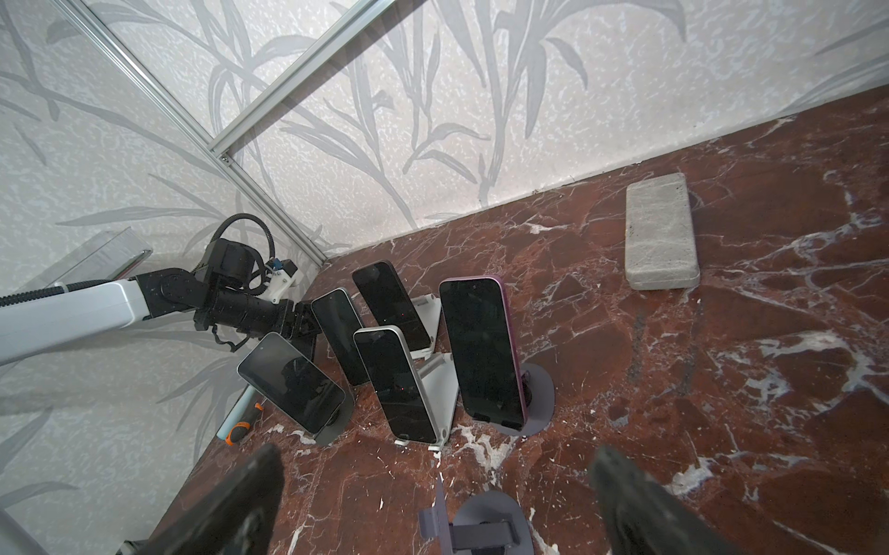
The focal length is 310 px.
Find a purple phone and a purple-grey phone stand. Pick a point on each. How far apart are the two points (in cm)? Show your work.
Purple phone: at (473, 297), depth: about 29.7 cm
Purple-grey phone stand: at (489, 525), depth: about 28.1 cm
Gap across the image: about 19.1 cm
Depth gap = 29.7 - 28.1 = 1.6 cm
Straight-line distance = sqrt(gap across the image^2 + depth gap^2) = sqrt(19.1^2 + 1.6^2) = 19.2 cm
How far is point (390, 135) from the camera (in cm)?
66.7
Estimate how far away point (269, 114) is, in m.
0.711
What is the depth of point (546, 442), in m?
0.326
